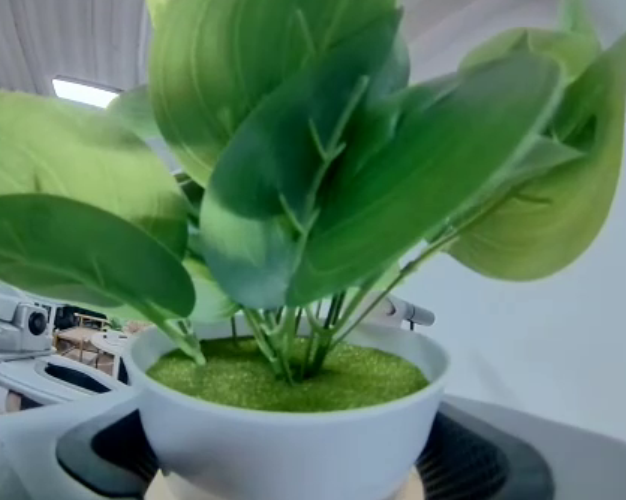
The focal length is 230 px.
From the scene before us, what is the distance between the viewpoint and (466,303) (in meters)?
0.573

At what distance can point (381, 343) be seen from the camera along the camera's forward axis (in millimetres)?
97

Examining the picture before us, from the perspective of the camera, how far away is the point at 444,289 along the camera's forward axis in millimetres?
643

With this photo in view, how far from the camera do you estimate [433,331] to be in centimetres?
61.8
